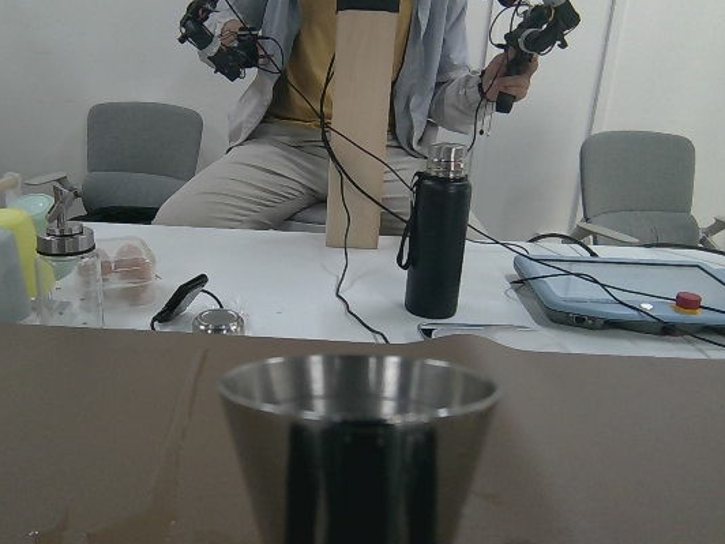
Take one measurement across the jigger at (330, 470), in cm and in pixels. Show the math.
Actual size ≈ 8.2 cm
Edges: (243, 470), (473, 470)
Size in pixels = 473 − 243 = 230 px
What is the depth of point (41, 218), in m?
0.682
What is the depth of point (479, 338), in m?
0.521
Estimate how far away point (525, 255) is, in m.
1.024
